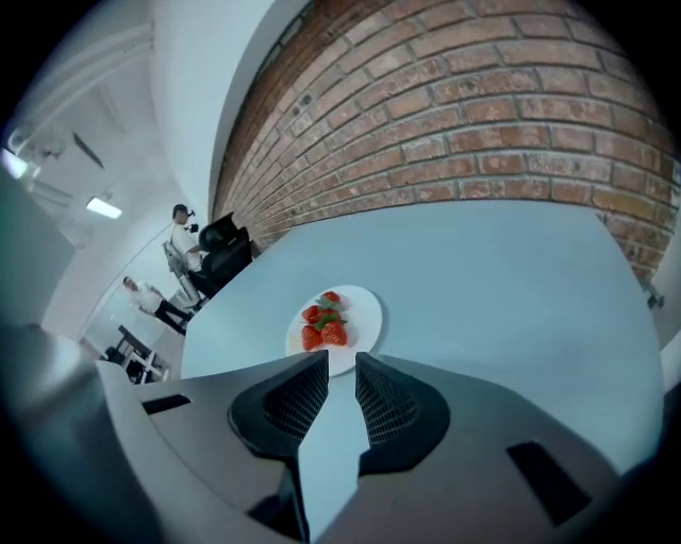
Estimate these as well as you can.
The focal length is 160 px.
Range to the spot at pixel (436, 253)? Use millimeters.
The depth of the spot at pixel (436, 253) is 259 millimeters.
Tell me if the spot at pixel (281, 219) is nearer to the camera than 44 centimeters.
No.
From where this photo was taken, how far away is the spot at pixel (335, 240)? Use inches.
The depth of the spot at pixel (335, 240) is 19 inches.
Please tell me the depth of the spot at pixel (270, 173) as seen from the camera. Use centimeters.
The camera is separated from the spot at pixel (270, 173) by 74 centimeters.
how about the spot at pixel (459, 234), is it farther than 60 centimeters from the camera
No.
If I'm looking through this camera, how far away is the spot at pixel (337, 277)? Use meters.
In this image, the depth of the spot at pixel (337, 277) is roughly 0.34 meters.
